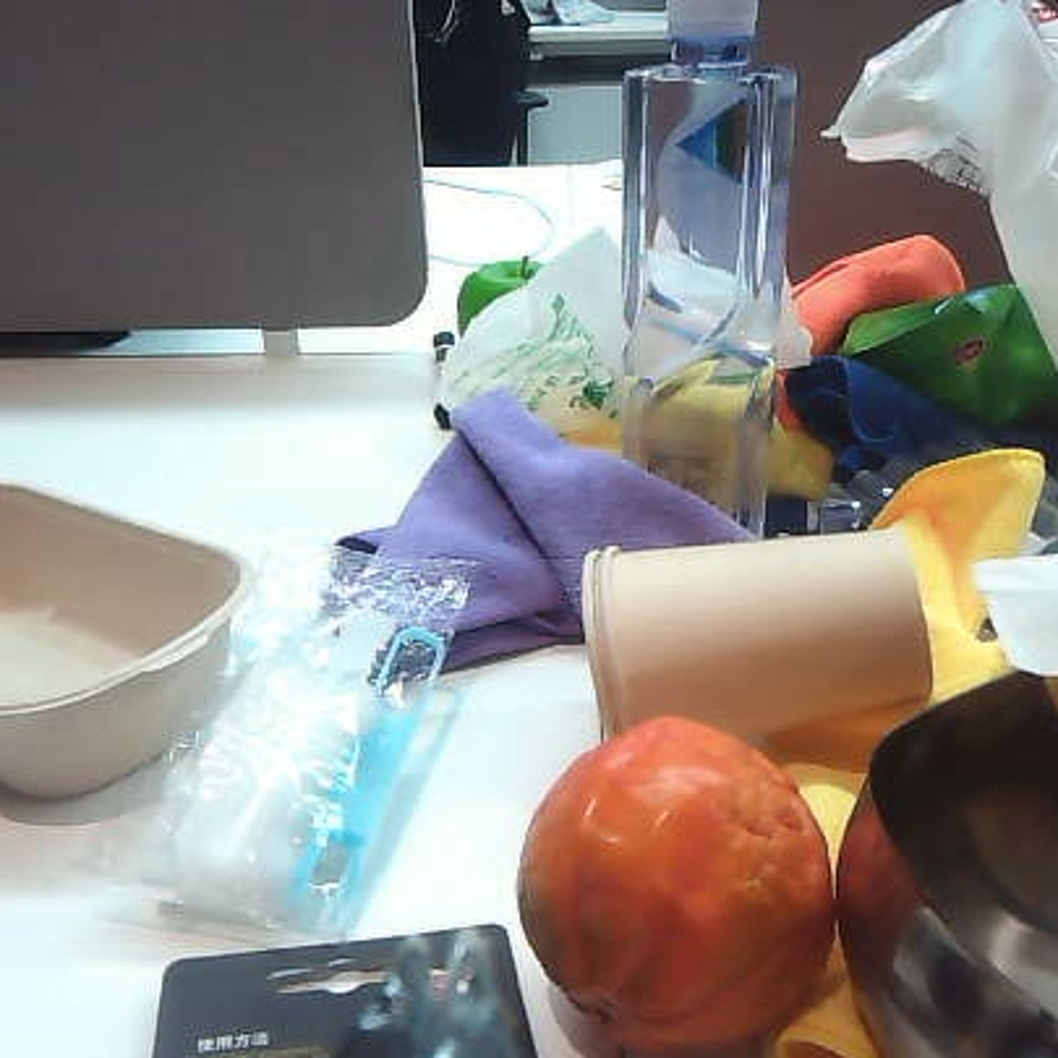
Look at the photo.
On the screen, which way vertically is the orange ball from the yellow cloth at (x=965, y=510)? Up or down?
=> down
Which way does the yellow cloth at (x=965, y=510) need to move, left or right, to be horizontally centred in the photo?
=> left
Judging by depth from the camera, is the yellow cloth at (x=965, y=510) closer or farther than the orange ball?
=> farther
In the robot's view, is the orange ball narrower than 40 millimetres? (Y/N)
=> N
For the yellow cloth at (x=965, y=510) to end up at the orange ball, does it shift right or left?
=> left
